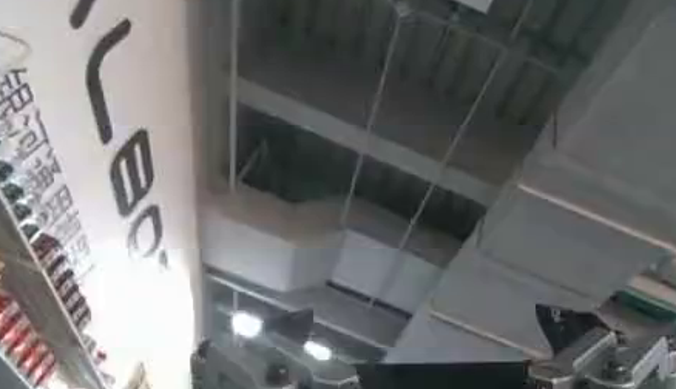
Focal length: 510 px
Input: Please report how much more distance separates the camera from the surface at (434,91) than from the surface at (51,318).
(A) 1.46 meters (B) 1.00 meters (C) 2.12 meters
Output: A
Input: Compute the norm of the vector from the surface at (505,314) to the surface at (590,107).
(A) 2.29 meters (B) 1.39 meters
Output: A
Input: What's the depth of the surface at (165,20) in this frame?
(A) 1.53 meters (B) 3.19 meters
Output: B
